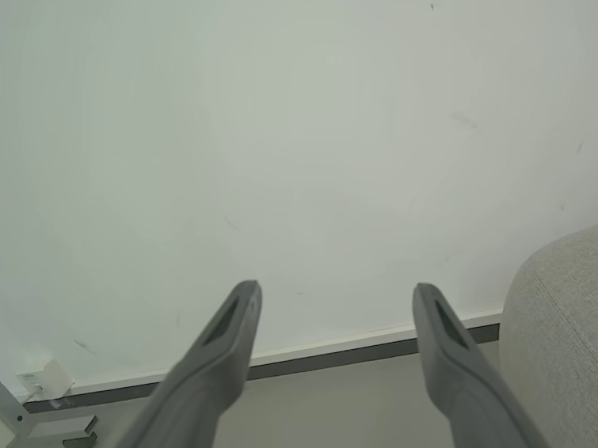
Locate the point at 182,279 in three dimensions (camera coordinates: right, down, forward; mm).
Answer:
(-232, 111, 785)

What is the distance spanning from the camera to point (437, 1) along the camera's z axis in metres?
0.53

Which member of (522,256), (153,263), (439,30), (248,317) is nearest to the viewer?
(248,317)

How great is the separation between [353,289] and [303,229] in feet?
0.50

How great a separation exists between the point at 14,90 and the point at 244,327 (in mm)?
792

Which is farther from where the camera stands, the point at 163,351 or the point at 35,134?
the point at 163,351

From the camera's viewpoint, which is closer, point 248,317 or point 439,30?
point 248,317

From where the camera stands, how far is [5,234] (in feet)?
2.69

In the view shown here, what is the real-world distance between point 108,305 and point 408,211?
65.5 cm

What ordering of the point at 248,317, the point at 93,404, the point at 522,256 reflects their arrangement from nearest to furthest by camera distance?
the point at 248,317 < the point at 522,256 < the point at 93,404

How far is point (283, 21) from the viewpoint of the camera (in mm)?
575

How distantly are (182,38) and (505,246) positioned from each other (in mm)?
610

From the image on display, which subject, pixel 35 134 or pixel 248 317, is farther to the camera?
pixel 35 134

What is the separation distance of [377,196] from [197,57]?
34.4cm

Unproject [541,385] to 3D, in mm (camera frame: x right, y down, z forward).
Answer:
(212, 142, 302)

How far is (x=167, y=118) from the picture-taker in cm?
66.3

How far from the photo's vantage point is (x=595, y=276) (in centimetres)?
30.7

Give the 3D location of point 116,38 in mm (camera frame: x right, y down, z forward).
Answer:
(-271, -274, 630)

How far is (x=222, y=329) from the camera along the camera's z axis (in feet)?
0.29

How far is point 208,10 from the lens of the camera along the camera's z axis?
1.936 ft

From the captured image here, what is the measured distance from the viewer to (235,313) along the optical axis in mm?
93

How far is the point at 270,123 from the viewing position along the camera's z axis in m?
0.63

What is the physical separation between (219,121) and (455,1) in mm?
381
